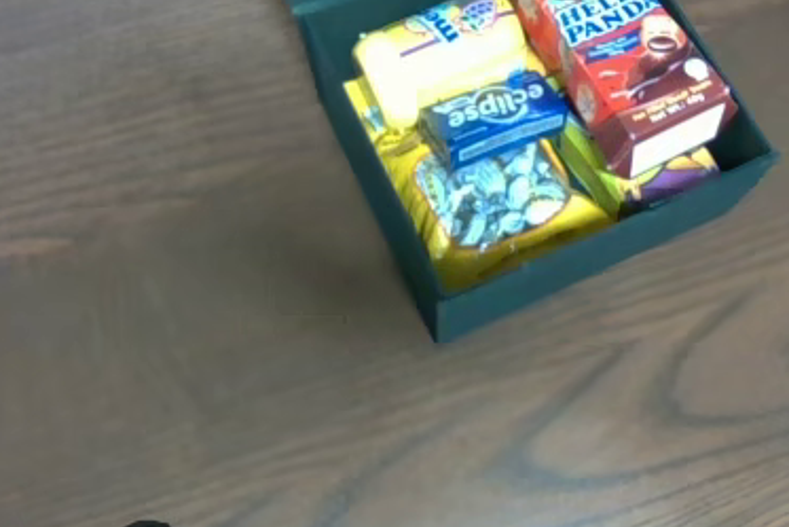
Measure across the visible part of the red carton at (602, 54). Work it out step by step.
Real size ≈ 6.3 cm
Edges: (564, 79), (668, 14)
Size in pixels = √((668 - 564)² + (79 - 14)²) = 123 px
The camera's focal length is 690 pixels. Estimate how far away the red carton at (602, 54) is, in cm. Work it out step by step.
Depth = focal length · real size / size in pixels = 690 · 6.3 / 123 = 35.3 cm
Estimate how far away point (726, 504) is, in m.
0.388
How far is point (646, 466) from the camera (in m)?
0.391
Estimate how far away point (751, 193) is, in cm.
44.3
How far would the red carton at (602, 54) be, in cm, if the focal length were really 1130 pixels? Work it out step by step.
Depth = focal length · real size / size in pixels = 1130 · 6.3 / 123 = 57.9 cm
